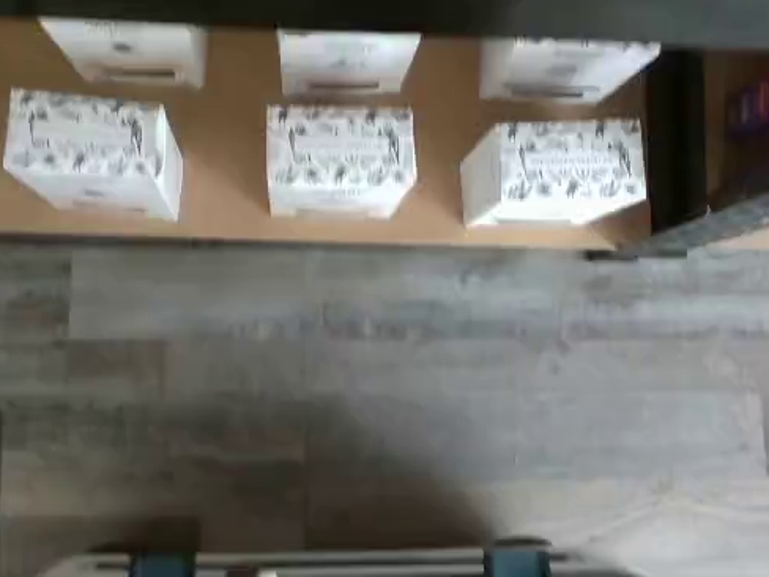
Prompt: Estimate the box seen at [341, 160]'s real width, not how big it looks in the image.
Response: It measures about 12.1 cm.

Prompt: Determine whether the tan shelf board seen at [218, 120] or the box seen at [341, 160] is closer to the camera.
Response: Going with the box.

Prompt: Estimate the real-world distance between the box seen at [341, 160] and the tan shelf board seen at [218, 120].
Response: My estimate is 23.6 cm.

